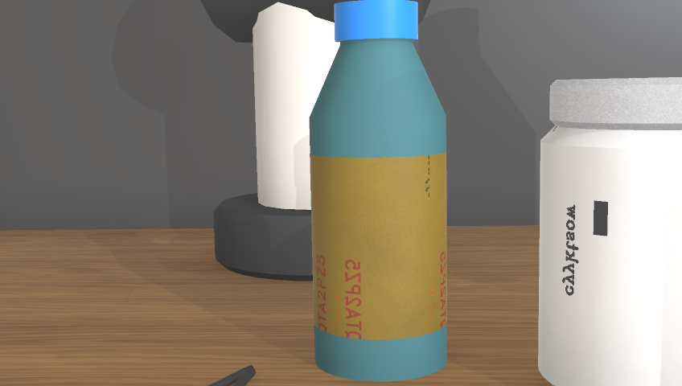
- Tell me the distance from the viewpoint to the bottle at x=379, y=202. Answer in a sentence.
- Its depth is about 289 millimeters.
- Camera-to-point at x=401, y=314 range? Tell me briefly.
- 295 millimeters from the camera.
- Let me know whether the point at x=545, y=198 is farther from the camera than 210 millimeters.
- yes
